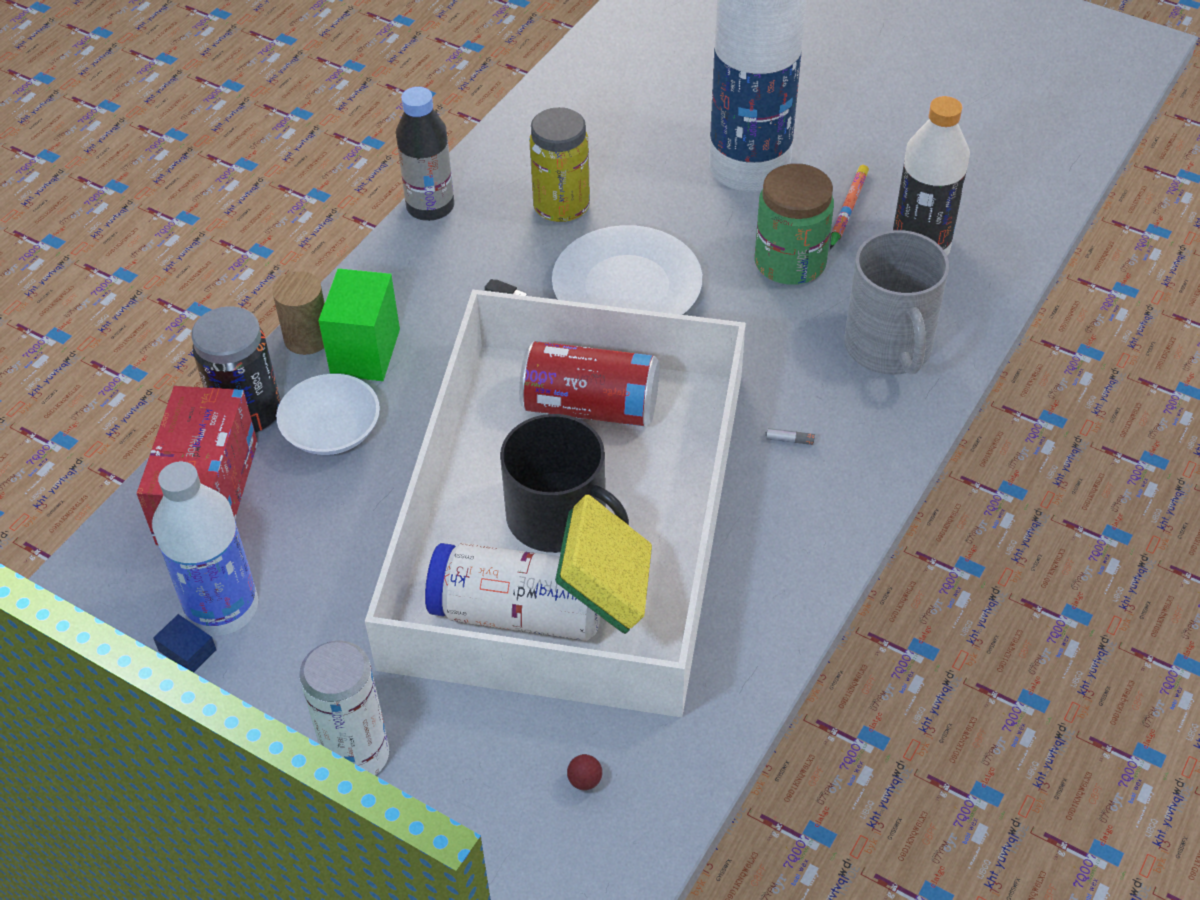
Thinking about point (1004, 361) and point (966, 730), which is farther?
point (966, 730)

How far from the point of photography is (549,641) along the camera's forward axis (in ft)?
4.620

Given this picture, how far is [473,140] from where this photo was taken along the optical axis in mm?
1824

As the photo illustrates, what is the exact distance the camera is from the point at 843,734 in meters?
2.189

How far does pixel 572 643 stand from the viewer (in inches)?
55.37

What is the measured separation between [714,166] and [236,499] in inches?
24.79

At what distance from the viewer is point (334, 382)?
1.572m

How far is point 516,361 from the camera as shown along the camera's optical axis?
5.288 feet

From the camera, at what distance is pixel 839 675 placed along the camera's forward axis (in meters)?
2.246

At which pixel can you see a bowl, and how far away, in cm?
(328,414), 157.1 cm

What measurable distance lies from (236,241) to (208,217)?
82 mm

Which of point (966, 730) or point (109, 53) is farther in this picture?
point (109, 53)

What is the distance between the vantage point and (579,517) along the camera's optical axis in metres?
1.374

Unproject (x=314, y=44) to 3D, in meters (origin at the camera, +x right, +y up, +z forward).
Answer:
(-0.539, 0.766, 3.138)

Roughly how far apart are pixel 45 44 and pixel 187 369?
92.6 cm

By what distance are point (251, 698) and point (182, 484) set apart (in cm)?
20.1

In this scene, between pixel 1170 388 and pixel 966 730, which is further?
pixel 1170 388

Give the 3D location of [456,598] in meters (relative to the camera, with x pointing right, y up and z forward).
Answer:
(-0.119, -0.123, 1.376)
